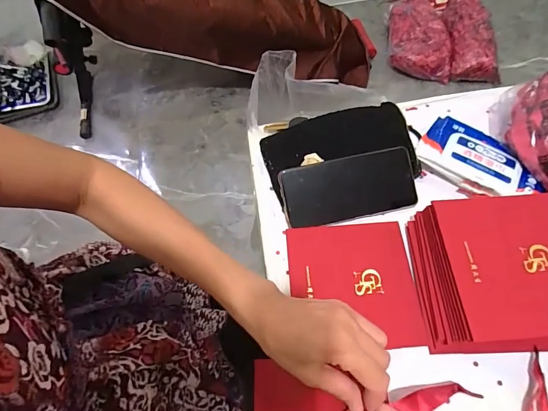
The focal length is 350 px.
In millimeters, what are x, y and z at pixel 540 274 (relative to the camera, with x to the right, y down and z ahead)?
(261, 66, 343)

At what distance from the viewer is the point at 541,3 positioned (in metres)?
1.581

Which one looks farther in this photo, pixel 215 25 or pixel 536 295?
pixel 215 25

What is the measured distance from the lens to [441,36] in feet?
4.693

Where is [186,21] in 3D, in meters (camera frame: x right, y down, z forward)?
(-0.316, -0.675, 1.256)

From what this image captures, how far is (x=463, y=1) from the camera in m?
1.487

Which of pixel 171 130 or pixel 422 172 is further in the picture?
pixel 171 130

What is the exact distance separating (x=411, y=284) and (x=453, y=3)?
165.1cm

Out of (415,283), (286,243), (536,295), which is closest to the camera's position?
(536,295)

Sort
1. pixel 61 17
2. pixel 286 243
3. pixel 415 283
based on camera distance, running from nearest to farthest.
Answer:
1. pixel 415 283
2. pixel 286 243
3. pixel 61 17

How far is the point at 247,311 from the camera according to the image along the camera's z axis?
0.326 metres

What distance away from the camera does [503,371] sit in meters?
0.365

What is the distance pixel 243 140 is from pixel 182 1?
557mm

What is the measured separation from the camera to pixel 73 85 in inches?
65.65

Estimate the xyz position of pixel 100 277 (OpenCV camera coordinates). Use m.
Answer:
(-0.210, 0.086, 0.450)

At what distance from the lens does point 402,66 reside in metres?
1.458

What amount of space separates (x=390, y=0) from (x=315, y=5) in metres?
0.567

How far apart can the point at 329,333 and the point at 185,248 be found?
152 millimetres

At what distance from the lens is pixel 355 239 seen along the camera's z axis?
422mm

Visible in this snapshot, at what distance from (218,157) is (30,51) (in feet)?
3.283

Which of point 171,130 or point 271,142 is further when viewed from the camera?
point 171,130

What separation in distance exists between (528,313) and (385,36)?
1593 mm

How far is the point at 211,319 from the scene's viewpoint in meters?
0.482
